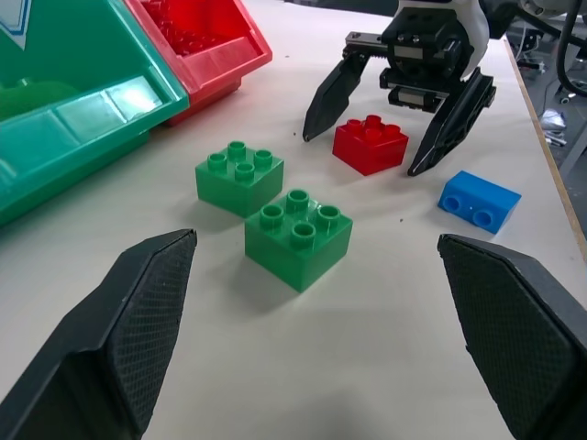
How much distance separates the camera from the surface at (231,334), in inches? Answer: 5.0 in
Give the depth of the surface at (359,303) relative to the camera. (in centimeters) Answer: 14.1 cm
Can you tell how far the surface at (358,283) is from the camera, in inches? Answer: 5.9 in
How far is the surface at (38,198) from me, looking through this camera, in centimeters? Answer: 17.2 cm
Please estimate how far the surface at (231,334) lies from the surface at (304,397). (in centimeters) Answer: 3.3 cm
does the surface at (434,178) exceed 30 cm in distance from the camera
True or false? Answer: false
